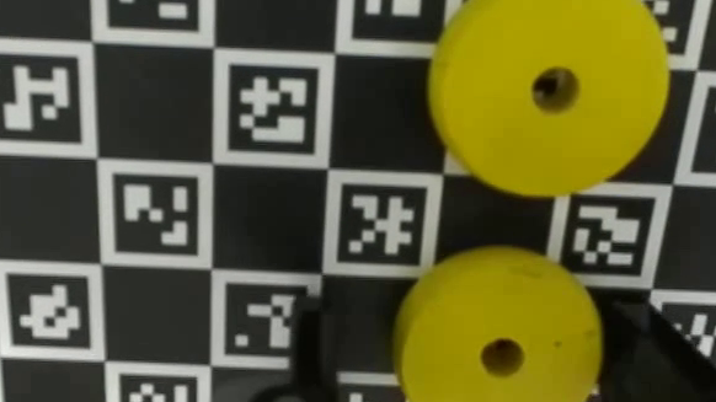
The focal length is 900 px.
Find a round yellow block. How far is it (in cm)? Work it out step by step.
Position in the image: (500, 322)
Edge pixels: (394, 346), (600, 346)
Span in the image = 600 − 394 = 206 px
Real span ≈ 3.6 cm
Distance from the camera = focal length × real span ÷ span in the image = 900 × 3.6 ÷ 206 = 15.7 cm
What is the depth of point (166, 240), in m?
0.161
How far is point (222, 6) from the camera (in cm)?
14.6
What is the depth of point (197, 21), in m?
0.147
